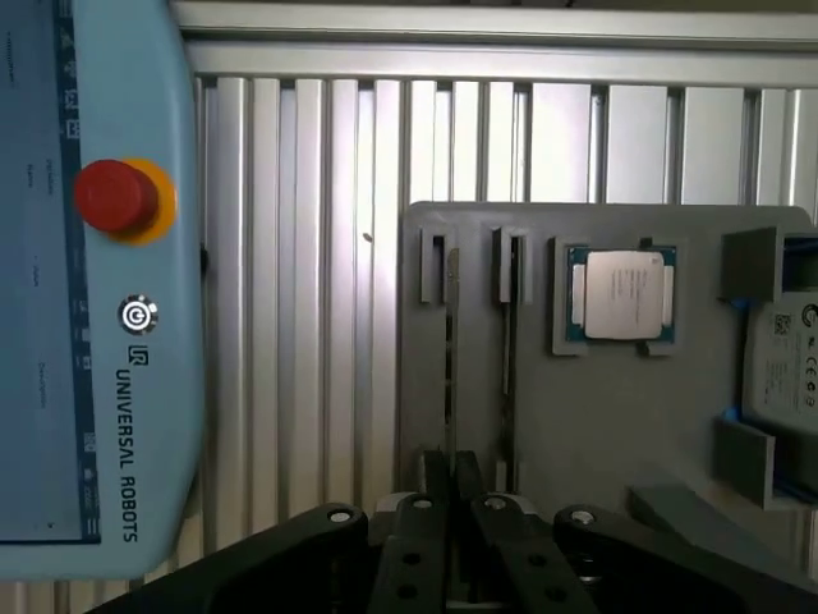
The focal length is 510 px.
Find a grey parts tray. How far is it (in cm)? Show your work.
Position in the image: (606, 418)
Edges: (401, 364), (736, 378)
Apparent size = sqrt((736 - 401)^2 + (378 - 364)^2) = 335 px
Real size: about 17.3 cm
Depth = focal length * real size / apparent size = 510 * 17.3 / 335 = 26.3 cm
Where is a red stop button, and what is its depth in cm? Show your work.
Position in the image: (115, 195)
Edges: (116, 160), (116, 232)
Apparent size = 232 - 160 = 72 px
Real size: about 2.8 cm
Depth = focal length * real size / apparent size = 510 * 2.8 / 72 = 19.8 cm
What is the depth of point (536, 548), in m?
0.09
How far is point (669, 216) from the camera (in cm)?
25.3
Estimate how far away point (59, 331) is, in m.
0.23
